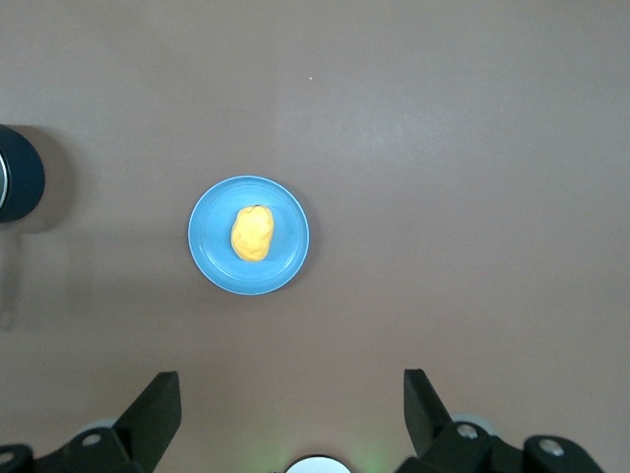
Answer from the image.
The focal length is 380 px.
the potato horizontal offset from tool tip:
85 mm left.
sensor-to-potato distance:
596 mm.
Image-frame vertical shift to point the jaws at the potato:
Up.
